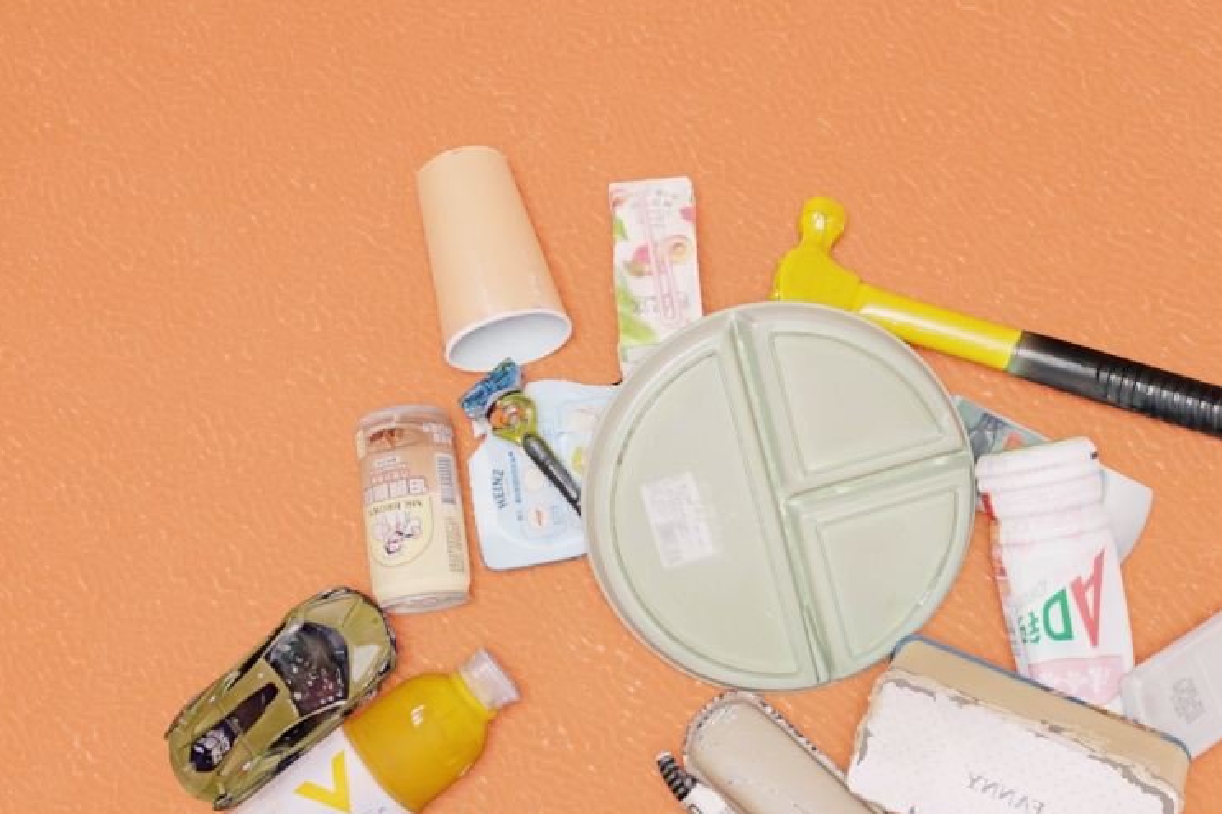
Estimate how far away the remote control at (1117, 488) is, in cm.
89.6
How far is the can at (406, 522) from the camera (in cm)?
89.4
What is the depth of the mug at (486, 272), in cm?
92.2
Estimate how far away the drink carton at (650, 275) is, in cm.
90.8
